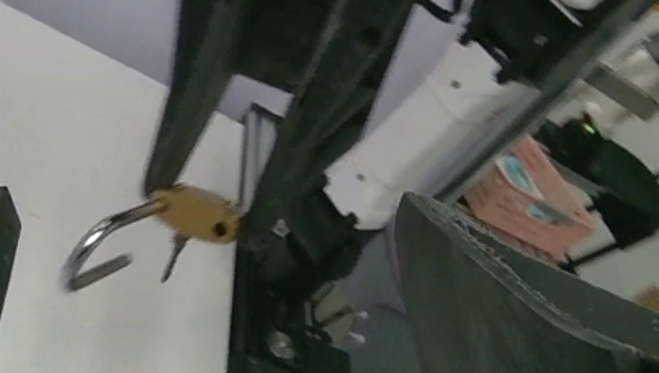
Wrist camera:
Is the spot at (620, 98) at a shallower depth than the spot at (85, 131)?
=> No.
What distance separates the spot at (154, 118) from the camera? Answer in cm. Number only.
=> 84.5
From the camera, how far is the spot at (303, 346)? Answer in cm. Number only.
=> 73.6
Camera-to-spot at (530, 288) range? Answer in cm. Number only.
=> 9.8
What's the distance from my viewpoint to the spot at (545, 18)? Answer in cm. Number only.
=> 56.0
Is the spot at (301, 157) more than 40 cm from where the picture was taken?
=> No.
